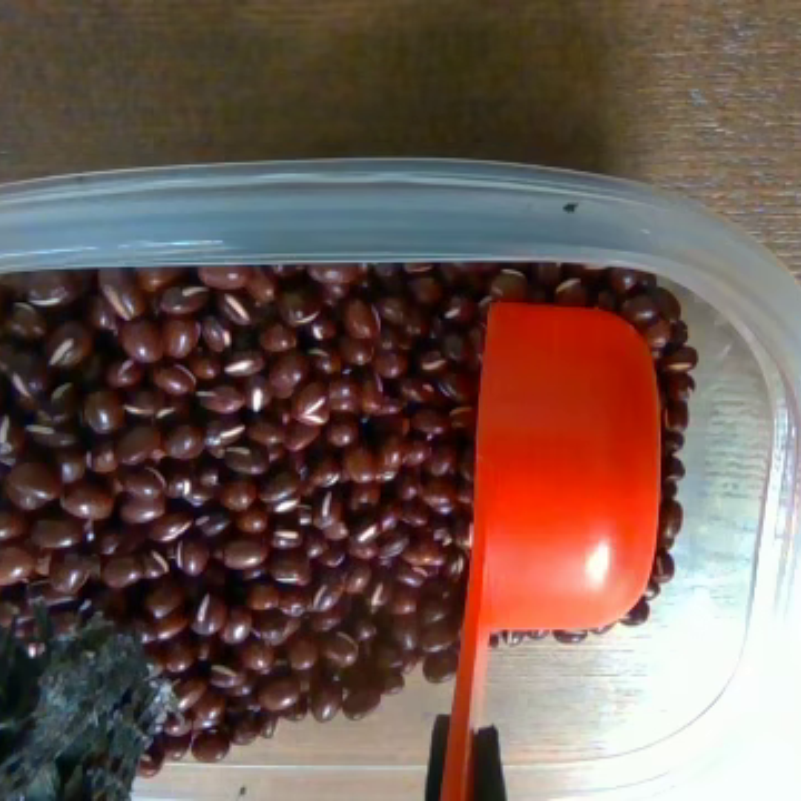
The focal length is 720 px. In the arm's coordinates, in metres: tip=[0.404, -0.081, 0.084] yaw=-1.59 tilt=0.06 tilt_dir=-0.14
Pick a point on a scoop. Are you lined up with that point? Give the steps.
Scoop: at (566, 423)
Going straight down, the gripper lands at: (502, 586)
Error right in the picture ≈ 0.010 m
Error up in the picture ≈ 0.024 m
Picture right, in the arm's axes = (cos(yaw), sin(yaw)) = (cos(-1.59), sin(-1.59)) = (-0.019, -1.000)
Picture up, in the arm's axes = (-sin(yaw), cos(yaw)) = (1.000, -0.019)
Move = error right × picture right + error up × picture up = 0.010 × (-0.019, -1.000) + 0.024 × (1.000, -0.019) = (0.024, -0.010) m
New position = tip + move = (0.404, -0.081) + (0.024, -0.010) = (0.428, -0.091) m
Distance to move = √(0.024² + (-0.010)²) = 0.026 m
Lined up (within 0.02 m)? 0.026 ≥ 0.02, so no
